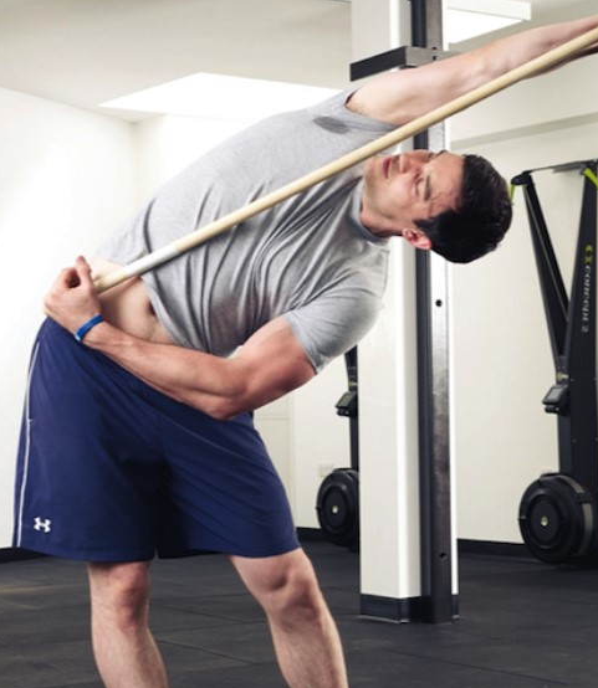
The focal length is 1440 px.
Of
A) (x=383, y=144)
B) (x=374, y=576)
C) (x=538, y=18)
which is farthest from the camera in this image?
(x=538, y=18)

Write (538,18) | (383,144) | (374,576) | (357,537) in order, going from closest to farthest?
1. (383,144)
2. (374,576)
3. (538,18)
4. (357,537)

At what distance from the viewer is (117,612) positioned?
237 centimetres

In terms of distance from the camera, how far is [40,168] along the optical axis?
27.2ft

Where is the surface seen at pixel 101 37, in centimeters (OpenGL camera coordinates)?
(-93, 144, -683)

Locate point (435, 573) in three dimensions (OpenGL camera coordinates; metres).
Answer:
(0.51, -0.86, -5.34)

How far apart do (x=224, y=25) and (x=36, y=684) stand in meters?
3.52

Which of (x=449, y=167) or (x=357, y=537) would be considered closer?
(x=449, y=167)

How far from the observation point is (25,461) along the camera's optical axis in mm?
2382

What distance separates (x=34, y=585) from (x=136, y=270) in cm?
492

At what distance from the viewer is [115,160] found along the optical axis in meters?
8.88

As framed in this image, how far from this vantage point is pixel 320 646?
7.97 ft

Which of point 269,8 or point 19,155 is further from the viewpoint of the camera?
point 19,155

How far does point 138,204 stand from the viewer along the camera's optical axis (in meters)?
9.09

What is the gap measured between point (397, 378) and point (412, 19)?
53.4 inches

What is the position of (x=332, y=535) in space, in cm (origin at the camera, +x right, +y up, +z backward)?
(19, -108, -803)

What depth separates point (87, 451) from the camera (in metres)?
2.32

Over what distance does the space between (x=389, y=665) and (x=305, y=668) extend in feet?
6.74

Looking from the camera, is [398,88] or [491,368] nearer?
[398,88]

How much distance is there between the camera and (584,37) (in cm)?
194

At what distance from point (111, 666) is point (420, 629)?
2938 millimetres

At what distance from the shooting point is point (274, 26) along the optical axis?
6.70m

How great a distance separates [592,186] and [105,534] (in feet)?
17.4
